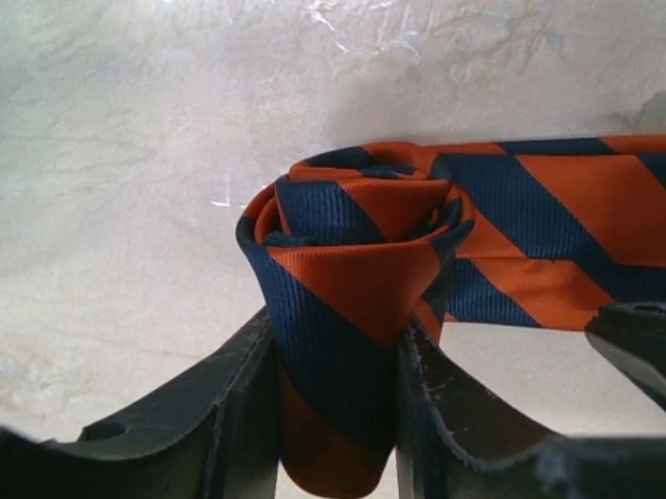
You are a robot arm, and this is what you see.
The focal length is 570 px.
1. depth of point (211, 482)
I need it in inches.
2.8 in
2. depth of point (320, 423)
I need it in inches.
4.7 in
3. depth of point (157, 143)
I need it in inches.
7.8 in
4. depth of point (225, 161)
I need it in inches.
7.6 in
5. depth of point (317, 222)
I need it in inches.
4.7 in
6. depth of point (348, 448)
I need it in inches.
4.8 in
